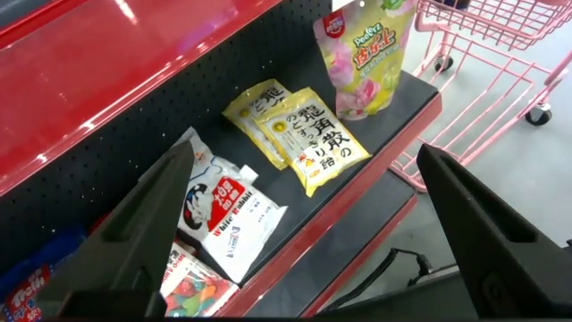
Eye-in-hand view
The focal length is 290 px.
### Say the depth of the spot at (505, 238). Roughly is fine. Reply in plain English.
Looks like 79 millimetres.

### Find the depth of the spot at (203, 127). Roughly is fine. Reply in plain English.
Estimated at 592 millimetres.

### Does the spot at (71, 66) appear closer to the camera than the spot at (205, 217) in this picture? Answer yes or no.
yes

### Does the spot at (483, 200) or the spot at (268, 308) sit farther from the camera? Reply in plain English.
the spot at (268, 308)

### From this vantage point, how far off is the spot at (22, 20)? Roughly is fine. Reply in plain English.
Estimated at 100 millimetres.

